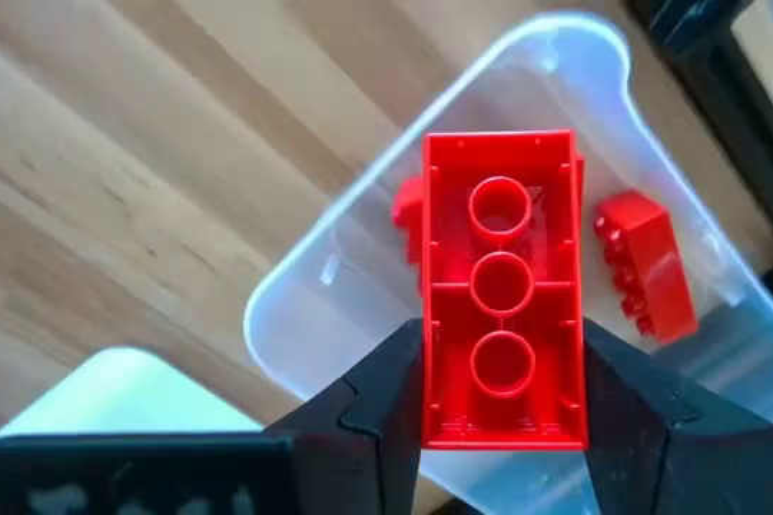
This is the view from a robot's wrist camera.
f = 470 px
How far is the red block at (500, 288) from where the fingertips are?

approximately 1.6 centimetres

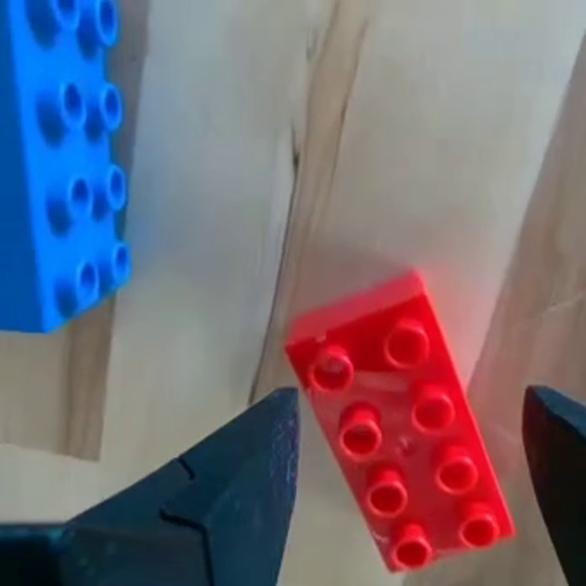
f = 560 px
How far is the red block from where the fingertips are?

approximately 1.4 centimetres

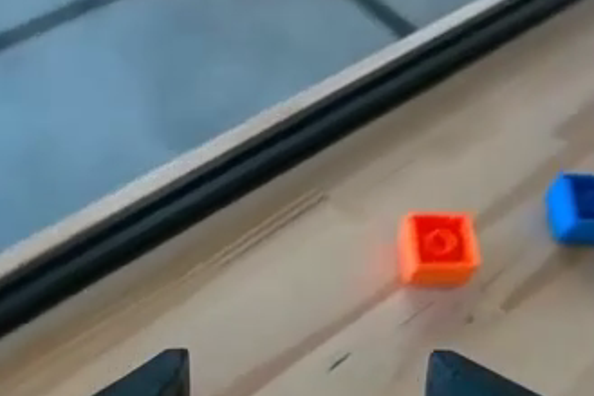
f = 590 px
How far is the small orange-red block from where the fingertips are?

approximately 20.5 centimetres

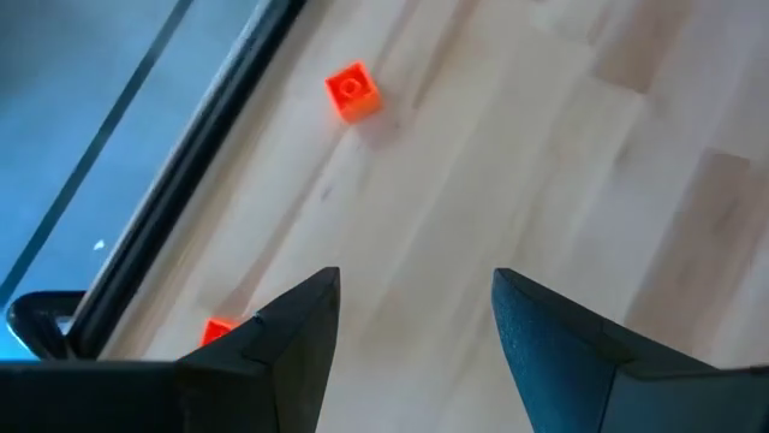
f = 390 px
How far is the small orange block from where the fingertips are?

approximately 20.8 centimetres

